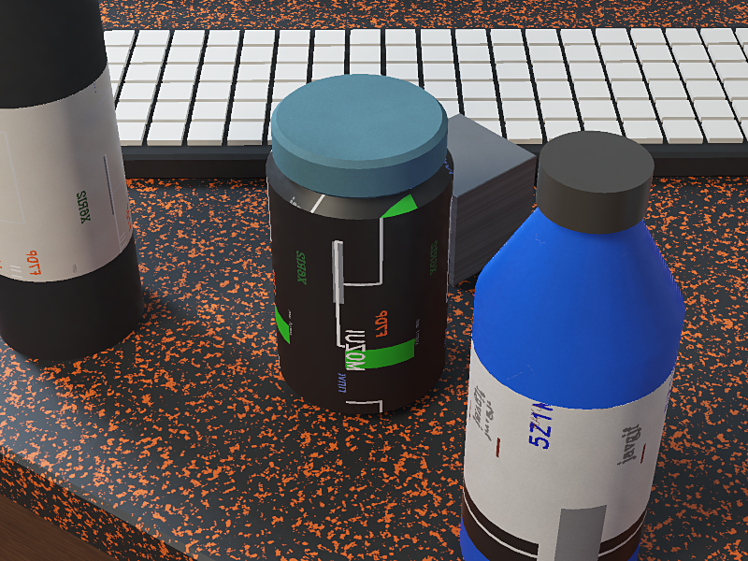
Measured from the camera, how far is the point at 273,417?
1.558 feet

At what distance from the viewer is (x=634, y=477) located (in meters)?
0.373

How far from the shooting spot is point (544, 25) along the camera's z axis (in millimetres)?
723

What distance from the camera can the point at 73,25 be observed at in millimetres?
424

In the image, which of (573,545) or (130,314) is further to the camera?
(130,314)

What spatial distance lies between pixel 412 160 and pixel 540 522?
12.1 cm

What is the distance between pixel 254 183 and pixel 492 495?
257 mm

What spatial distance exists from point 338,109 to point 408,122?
0.025 meters

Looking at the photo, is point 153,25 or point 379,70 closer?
point 379,70

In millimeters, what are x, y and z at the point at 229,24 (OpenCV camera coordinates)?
(-83, -147, 724)

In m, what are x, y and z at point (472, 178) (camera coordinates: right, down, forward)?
(0.040, -0.042, 0.517)

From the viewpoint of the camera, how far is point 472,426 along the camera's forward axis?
383 mm

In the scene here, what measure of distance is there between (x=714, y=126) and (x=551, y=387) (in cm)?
30.2

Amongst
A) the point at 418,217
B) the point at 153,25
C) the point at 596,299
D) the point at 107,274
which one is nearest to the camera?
the point at 596,299

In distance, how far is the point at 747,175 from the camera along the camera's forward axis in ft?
1.963

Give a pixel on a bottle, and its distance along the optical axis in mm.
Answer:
(570, 365), 338 mm

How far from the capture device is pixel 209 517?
1.432 ft

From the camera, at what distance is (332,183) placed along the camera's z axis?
40.8cm
